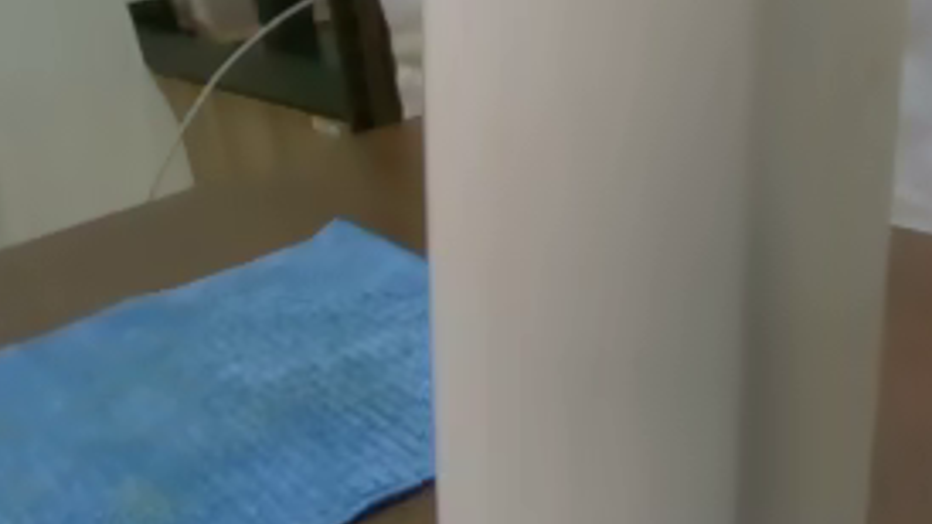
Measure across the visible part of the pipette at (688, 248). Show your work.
True size ≈ 2.5 cm
Opposite edges: (430, 248), (889, 248)
Size in pixels = 889 - 430 = 459 px
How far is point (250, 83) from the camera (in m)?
1.267
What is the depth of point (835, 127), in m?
0.057
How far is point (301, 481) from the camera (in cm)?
43.7
